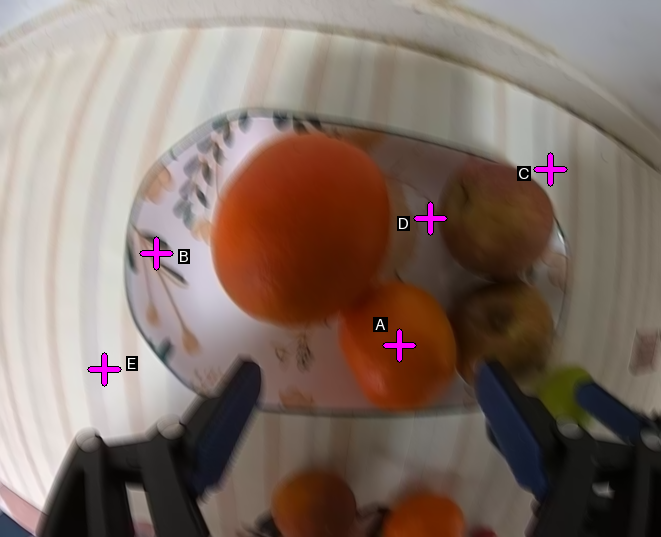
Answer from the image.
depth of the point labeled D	19.0 cm.
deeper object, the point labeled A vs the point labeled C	The point labeled C.
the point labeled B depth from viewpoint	16.3 cm.
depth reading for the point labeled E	17.9 cm.
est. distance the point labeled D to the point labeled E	24.6 cm.
